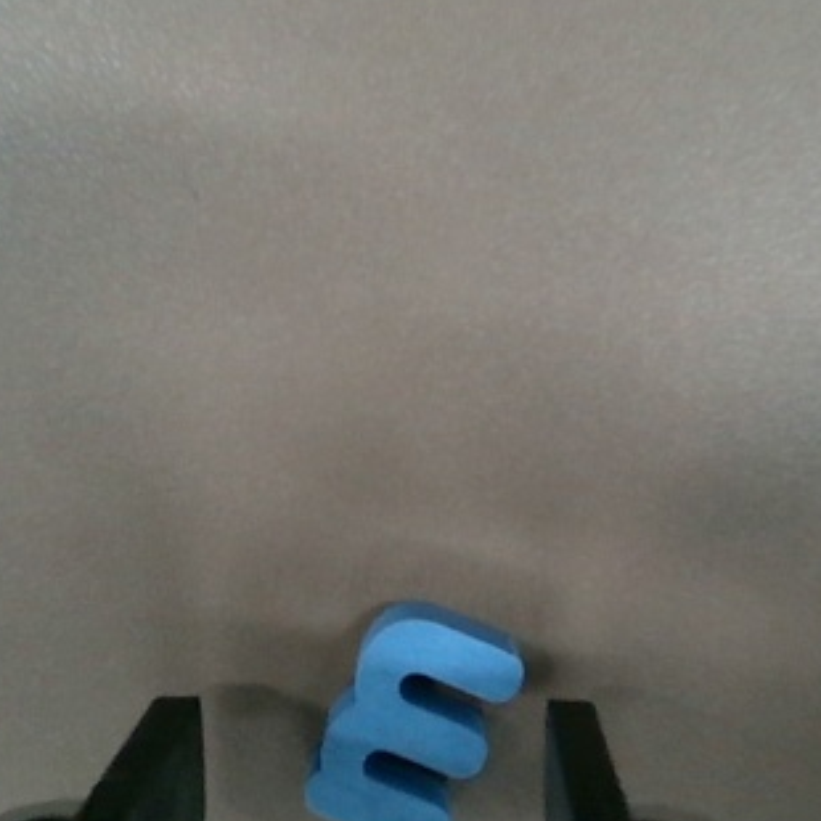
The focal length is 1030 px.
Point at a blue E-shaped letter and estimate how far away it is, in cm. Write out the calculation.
Position in the image: (411, 732)
Edges: (343, 694), (488, 759)
Span in the image = √((488 − 343)² + (759 − 694)²) = 159 px
Real span ≈ 2.4 cm
Distance from the camera = focal length × real span / span in the image = 1030 × 2.4 / 159 = 15.5 cm
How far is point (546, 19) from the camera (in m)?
0.146
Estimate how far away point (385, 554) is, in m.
0.158
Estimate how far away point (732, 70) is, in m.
0.147
